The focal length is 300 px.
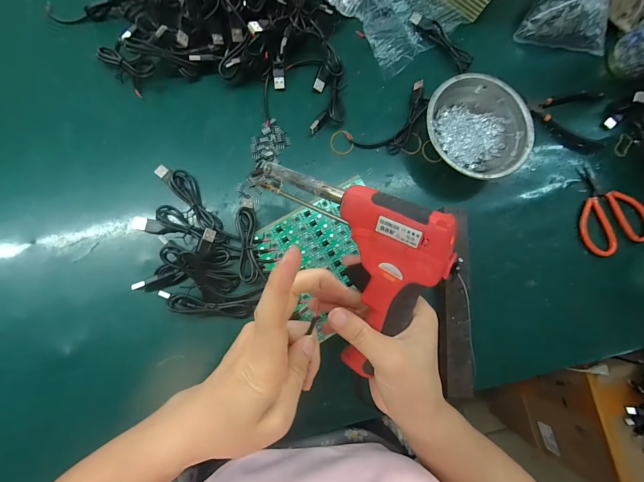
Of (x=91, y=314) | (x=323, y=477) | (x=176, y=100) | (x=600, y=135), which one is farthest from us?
(x=600, y=135)

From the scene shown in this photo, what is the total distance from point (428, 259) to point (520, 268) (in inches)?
8.99

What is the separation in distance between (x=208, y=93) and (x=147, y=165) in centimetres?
11.1

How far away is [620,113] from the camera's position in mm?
394

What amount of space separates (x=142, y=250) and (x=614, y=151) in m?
0.602

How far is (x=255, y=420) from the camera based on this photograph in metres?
0.182

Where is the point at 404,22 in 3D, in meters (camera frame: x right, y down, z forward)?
(0.106, -0.282, 0.391)

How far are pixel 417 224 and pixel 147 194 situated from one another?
29.6 centimetres

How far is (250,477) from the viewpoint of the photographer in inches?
9.21

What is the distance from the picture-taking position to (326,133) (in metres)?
0.371

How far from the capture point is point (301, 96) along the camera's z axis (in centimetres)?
37.4

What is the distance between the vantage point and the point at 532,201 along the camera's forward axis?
1.237ft

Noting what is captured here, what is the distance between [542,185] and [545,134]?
7.2 centimetres

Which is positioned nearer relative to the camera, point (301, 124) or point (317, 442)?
point (317, 442)

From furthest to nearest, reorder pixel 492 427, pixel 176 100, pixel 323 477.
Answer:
pixel 492 427 > pixel 176 100 > pixel 323 477

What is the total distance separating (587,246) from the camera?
374 millimetres

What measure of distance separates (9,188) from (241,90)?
0.884 ft

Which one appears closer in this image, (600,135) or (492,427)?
(600,135)

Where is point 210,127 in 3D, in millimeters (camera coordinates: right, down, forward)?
(-130, -132, 353)

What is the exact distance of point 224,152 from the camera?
13.80 inches

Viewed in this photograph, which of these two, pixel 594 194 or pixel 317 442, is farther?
pixel 594 194

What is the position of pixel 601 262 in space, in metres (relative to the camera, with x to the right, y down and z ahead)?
(0.346, 0.027, 0.374)

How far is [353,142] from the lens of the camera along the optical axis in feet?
1.215
